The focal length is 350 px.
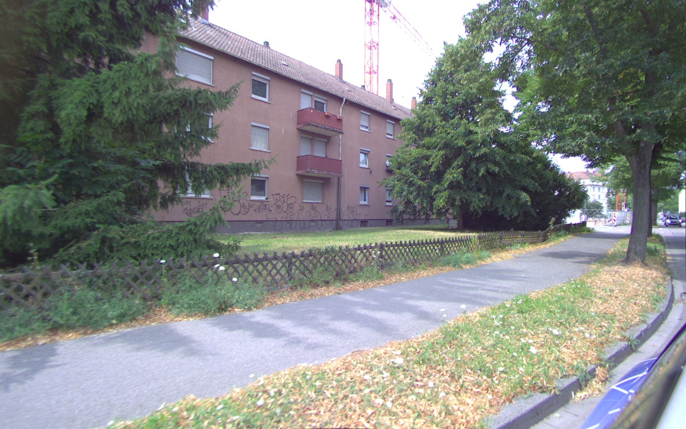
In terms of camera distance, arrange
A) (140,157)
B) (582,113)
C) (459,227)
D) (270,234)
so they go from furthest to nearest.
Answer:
(459,227)
(270,234)
(582,113)
(140,157)

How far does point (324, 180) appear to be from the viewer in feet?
78.8

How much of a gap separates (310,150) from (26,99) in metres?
17.3

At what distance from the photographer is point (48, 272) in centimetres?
414

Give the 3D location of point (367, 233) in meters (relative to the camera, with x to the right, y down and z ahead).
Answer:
(1.58, 1.24, 19.27)

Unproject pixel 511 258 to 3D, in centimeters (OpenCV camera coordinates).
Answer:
(517, 138, 1058)

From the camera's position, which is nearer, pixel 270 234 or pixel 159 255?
pixel 159 255

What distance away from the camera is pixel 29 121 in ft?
19.5

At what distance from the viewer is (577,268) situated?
9.14m

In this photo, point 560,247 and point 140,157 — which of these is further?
point 560,247

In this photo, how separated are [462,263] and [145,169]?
8.17 meters

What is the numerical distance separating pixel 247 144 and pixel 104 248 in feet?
48.1

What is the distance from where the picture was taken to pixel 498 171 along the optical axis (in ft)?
77.8

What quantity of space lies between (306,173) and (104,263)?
57.4 ft

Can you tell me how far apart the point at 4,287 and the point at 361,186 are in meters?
24.6

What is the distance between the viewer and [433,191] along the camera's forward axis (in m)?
22.0

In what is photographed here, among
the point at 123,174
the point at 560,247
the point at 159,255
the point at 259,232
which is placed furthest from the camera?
the point at 259,232

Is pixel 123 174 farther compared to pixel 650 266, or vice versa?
pixel 650 266

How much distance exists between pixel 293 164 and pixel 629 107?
1682 centimetres

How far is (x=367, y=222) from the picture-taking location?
27.8 m

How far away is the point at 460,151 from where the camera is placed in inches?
945

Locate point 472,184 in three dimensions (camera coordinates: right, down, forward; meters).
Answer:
(7.96, -1.49, 20.99)

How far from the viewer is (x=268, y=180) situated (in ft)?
67.7
